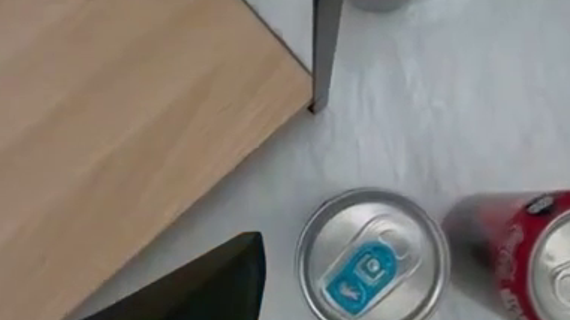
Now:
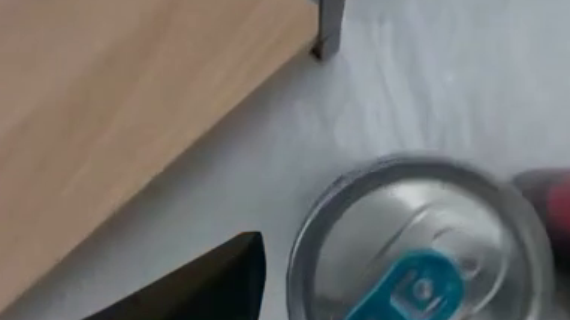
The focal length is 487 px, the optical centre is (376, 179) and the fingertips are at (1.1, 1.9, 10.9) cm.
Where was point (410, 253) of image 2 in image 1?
[366, 244]
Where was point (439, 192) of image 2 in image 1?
[384, 209]
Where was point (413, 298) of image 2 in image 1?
[368, 270]
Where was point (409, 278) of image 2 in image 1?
[365, 259]
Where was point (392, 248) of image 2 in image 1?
[356, 241]
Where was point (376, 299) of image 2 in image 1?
[346, 271]
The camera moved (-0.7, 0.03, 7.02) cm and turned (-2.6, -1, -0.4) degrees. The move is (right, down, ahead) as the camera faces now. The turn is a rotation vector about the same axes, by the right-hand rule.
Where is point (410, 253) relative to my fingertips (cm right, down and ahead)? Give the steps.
Match in image 1: (366, 244)
Lens distortion: small
Corrected for the turn = (366, 244) rotated by (2.6, 1, 0.4) degrees = (374, 222)
Disparity in x = 374 − 410 = -36 px
Pixels from centre = 374 − 376 = -2 px
Depth = (focal length × move right − pixels from centre × move ahead) ÷ disparity = (487 × (-0.7) − (-2) × 7.02) ÷ (-36) = (-340.9 − (-14.04)) ÷ (-36) = -326.86 ÷ (-36) = 9.1 cm
Right of the camera = (x − centre x) × depth ÷ focal length = (410 − 376) × 9.1 ÷ 487 = 0.6 cm
Down from the camera = (y − centre y) × depth ÷ focal length = (253 − 179) × 9.1 ÷ 487 = 1.4 cm
From the fingertips = (right, down, depth) − fingertips = (0.6, 1.4, 9.1) − (1.1, 1.9, 10.9) = (-0.5, -0.5, -1.8) cm
Would closing now pinch that exact spot? maybe
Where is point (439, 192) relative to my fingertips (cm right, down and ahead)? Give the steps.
Match in image 1: (384, 209)
Lens distortion: small
Corrected for the turn = (384, 209) rotated by (2.6, 1, 0.4) degrees = (392, 187)
Disparity in x = 392 − 439 = -47 px
Pixels from centre = 392 − 376 = 16 px
Depth = (focal length × move right − pixels from centre × move ahead) ÷ disparity = (487 × (-0.7) − 16 × 7.02) ÷ (-47) = (-340.9 − 112.32) ÷ (-47) = -453.22 ÷ (-47) = 9.6 cm
Right of the camera = (x − centre x) × depth ÷ focal length = (439 − 376) × 9.6 ÷ 487 = 1.2 cm
Down from the camera = (y − centre y) × depth ÷ focal length = (192 − 179) × 9.6 ÷ 487 = 0.3 cm
From the fingertips = (right, down, depth) − fingertips = (1.2, 0.3, 9.6) − (1.1, 1.9, 10.9) = (0.1, -1.6, -1.3) cm
Would closing now pinch that exact spot? no
